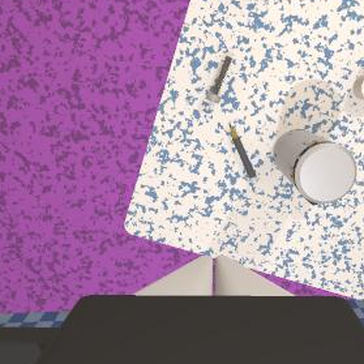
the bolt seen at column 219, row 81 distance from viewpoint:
42.4cm.
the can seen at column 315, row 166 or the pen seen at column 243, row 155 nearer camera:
The can.
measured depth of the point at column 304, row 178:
34.1cm.
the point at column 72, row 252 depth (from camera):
51.6cm.
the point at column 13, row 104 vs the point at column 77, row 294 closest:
The point at column 13, row 104.
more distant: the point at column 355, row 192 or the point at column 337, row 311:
The point at column 355, row 192.
